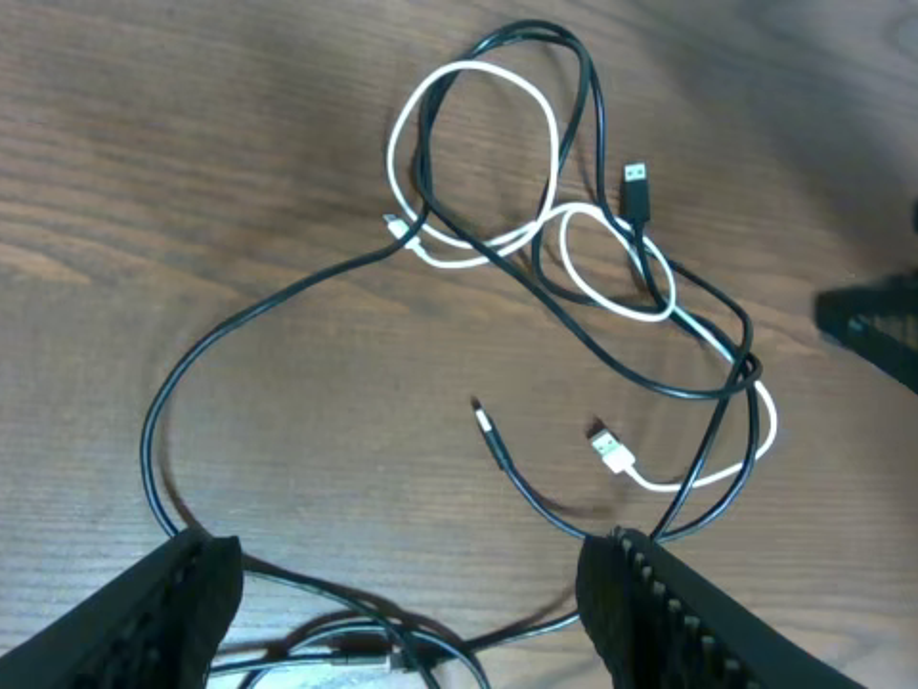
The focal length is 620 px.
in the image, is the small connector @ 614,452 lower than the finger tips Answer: No.
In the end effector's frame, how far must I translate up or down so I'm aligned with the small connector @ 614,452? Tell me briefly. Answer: It's 14.1cm down.
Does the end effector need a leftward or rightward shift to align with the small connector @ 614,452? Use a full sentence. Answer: To center on the small connector @ 614,452, the arm must translate right.
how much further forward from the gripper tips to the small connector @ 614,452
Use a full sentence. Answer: The forward offset of the small connector @ 614,452 from the gripper's fingertips along the tool axis is 22.4cm.
